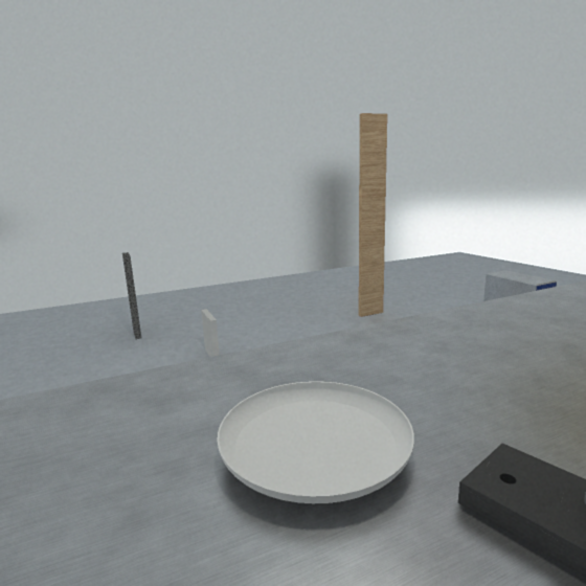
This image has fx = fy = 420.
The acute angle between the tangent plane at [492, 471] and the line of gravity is 90 degrees.
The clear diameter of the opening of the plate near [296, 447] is 8 in.
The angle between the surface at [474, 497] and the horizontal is 89 degrees.
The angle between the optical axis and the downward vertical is 75 degrees.
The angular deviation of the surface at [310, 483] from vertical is 90 degrees.
